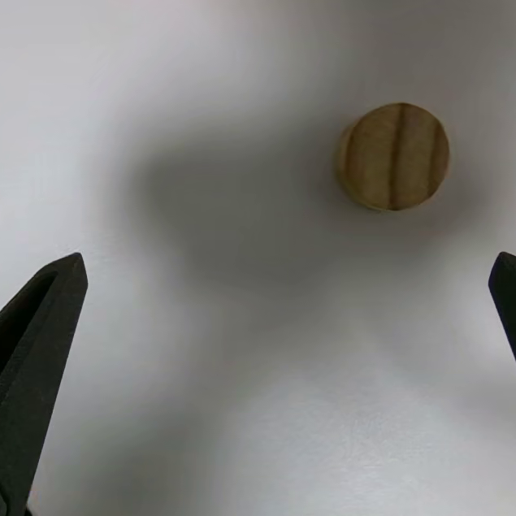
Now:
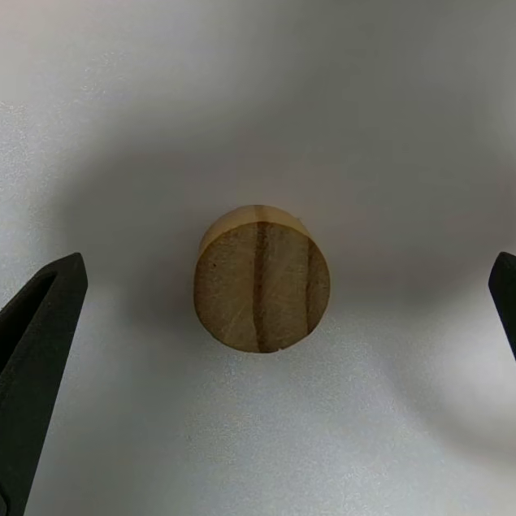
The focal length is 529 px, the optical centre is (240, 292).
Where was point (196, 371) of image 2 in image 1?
[322, 249]
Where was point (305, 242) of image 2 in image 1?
[433, 124]
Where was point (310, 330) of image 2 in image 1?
[430, 195]
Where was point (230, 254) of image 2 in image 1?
[376, 129]
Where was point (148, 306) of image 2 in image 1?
[292, 190]
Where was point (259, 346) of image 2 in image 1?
[390, 205]
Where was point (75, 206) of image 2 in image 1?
[248, 104]
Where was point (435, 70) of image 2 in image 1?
out of view
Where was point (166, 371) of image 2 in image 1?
[299, 247]
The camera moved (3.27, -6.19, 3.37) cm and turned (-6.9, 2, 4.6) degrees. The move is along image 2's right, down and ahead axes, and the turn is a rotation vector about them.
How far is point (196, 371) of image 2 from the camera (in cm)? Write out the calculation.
Same point in image 1: (322, 249)
Lens distortion: small
Without the rotation = (322, 249) rotated by (6.9, -2, -4.6) degrees = (298, 179)
Shift in y = 179 - 371 = -192 px
Pixels from centre = 179 - 292 = -113 px
Depth = (focal length · move down - pixels from centre · move ahead) / shift = (529 · (-6.19) - (-113) · 3.37) / (-192) = (-3274.51 - (-380.81)) / (-192) = -2893.7 / (-192) = 15.1 cm
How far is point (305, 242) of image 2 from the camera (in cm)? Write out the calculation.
Same point in image 1: (433, 124)
Lens distortion: small
Without the rotation = (433, 124) rotated by (6.9, -2, -4.6) degrees = (404, 38)
Shift in y = 38 - 242 = -204 px
Pixels from centre = 38 - 292 = -254 px
Depth = (focal length · move down - pixels from centre · move ahead) / shift = (529 · (-6.19) - (-254) · 3.37) / (-204) = (-3274.51 - (-855.98)) / (-204) = -2418.53 / (-204) = 11.9 cm
